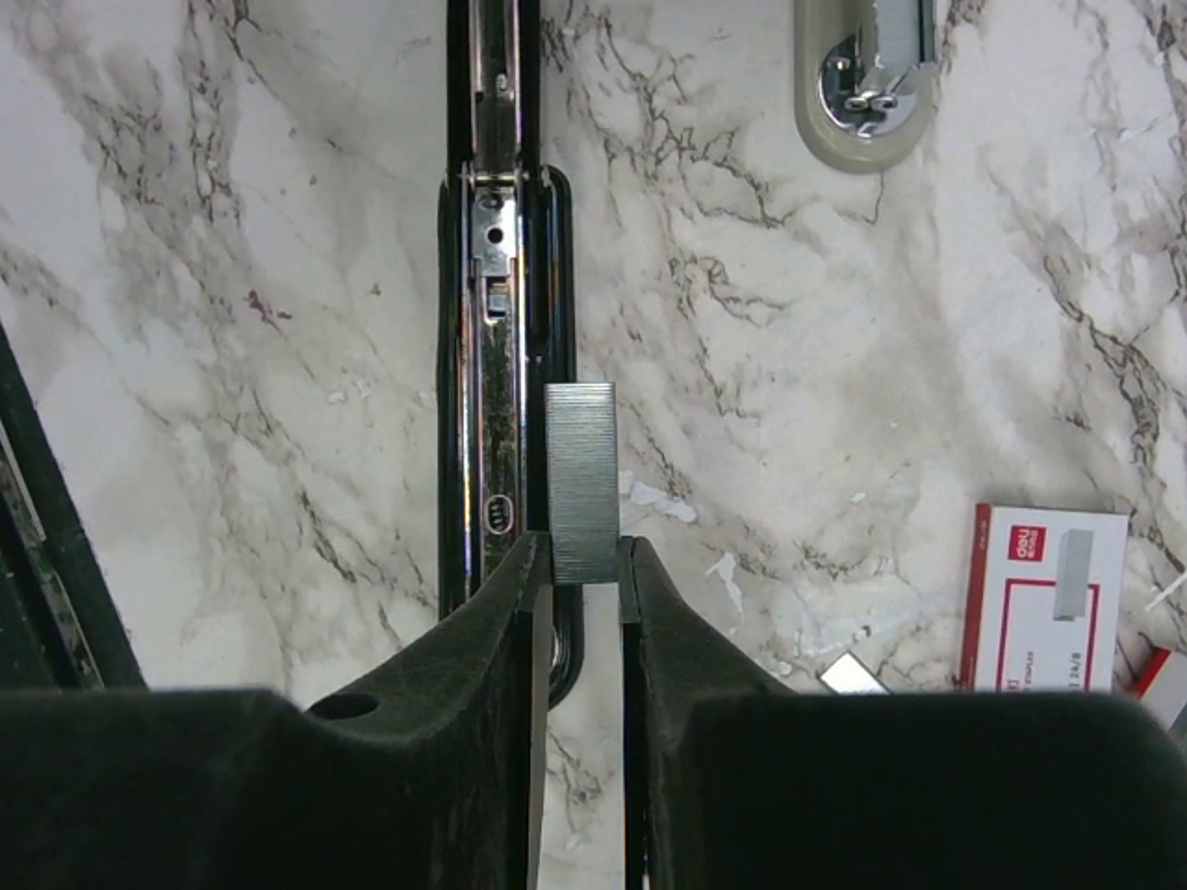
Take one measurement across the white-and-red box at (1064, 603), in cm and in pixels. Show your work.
True span ≈ 4.2 cm
Endpoints: (966, 595), (1118, 608)
Apparent span = √((1118 − 966)² + (608 − 595)²) = 153 px
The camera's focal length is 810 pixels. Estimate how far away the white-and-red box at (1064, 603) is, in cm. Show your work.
Distance = focal length × true span ÷ apparent span = 810 × 4.2 ÷ 153 = 22.2 cm
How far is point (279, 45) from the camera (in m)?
0.23
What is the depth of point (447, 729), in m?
0.06
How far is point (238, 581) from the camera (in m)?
0.24
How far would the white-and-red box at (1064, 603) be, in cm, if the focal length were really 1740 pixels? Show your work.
Distance = focal length × true span ÷ apparent span = 1740 × 4.2 ÷ 153 = 47.8 cm
